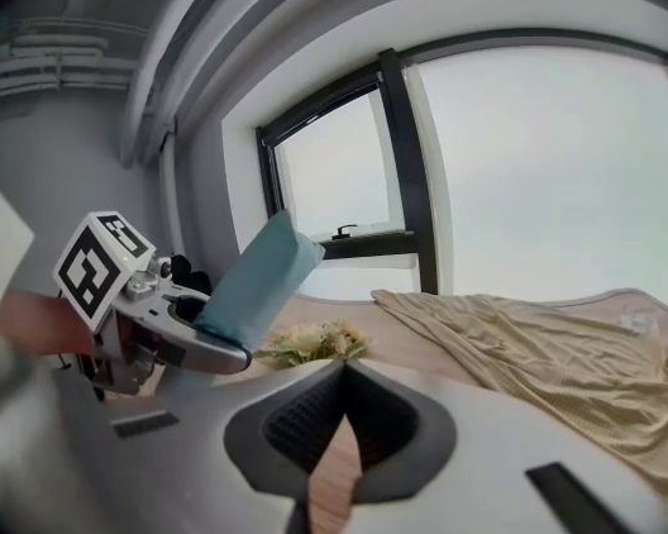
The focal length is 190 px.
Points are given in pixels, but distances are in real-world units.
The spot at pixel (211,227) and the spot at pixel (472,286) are 1.602 m apart.
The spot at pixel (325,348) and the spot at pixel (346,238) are 0.754 m apart.
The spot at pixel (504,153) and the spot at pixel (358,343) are 0.913 m apart.
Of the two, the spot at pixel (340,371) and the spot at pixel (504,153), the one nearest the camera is the spot at pixel (340,371).
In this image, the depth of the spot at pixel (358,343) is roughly 0.377 m.
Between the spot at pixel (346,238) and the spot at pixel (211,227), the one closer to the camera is the spot at pixel (346,238).
